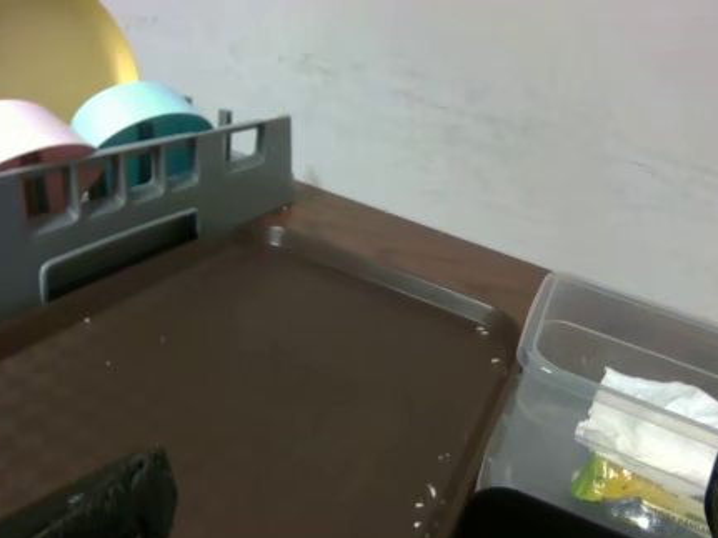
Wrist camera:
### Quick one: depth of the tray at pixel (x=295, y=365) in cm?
The camera is 37.8 centimetres from the tray at pixel (x=295, y=365).

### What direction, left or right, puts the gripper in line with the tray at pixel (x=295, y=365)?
My answer: left.

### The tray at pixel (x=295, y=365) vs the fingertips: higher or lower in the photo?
The tray at pixel (x=295, y=365) is higher in the photo.

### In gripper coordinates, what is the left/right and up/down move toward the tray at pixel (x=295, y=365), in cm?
The in-plane displacement from the gripper axis to the tray at pixel (x=295, y=365) amounts to 9.8 centimetres to the left and 12.9 centimetres down.

